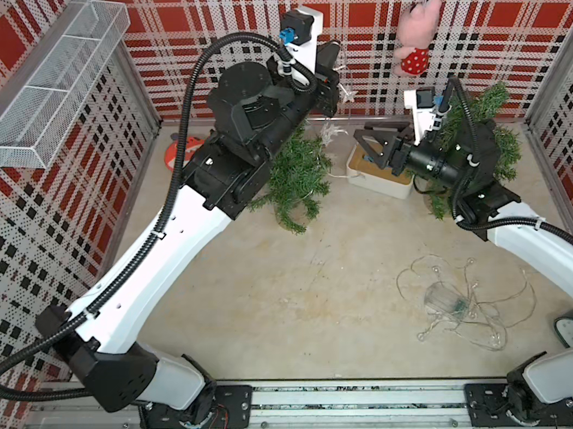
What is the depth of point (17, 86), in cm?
70.4
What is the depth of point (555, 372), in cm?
57.9
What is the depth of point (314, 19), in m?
0.462
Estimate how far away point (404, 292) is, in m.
0.895
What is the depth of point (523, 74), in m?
1.161
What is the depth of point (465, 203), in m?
0.612
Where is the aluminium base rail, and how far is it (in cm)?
(291, 423), 74.3 cm
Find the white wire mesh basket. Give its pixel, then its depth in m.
(30, 133), 0.696 m
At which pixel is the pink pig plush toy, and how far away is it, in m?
(418, 23), 0.929 m
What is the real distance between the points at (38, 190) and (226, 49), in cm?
55.6
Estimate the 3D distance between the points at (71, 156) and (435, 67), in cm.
95.9
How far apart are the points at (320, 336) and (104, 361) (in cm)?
52.0
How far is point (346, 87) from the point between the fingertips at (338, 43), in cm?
8.2
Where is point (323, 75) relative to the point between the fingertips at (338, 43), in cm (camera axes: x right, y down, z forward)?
-2.1, 6.1, -7.2
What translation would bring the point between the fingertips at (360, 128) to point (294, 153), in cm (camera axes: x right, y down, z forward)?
-12.2, 4.3, 4.4
